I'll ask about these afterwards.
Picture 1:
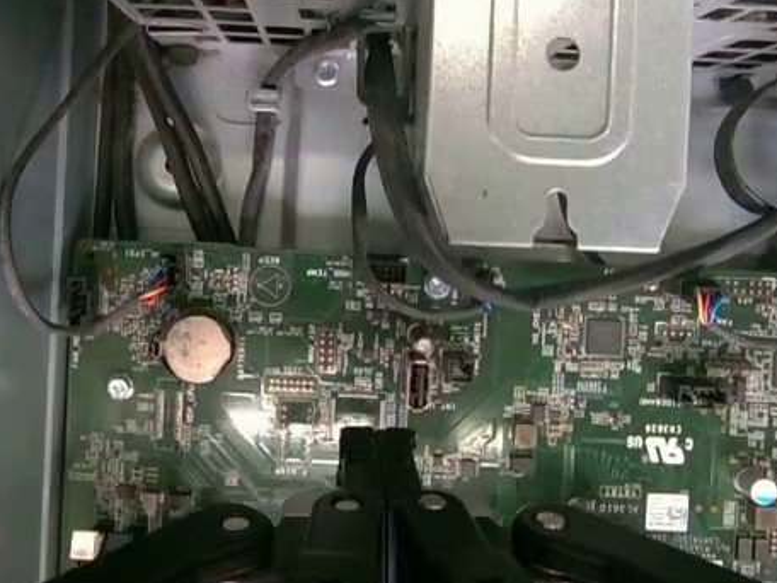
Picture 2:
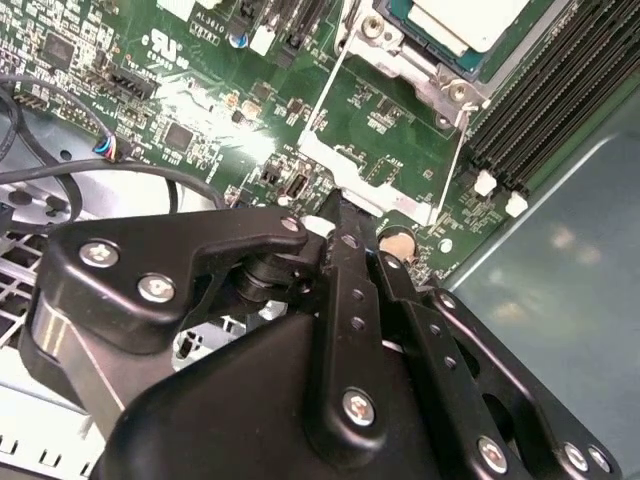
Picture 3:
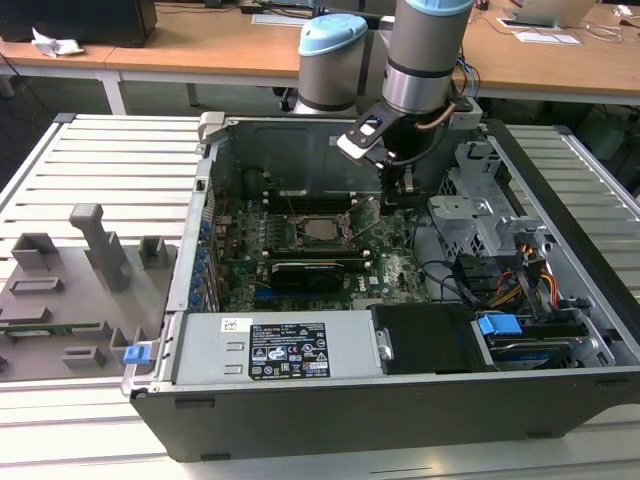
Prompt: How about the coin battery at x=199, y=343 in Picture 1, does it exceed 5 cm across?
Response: Nope.

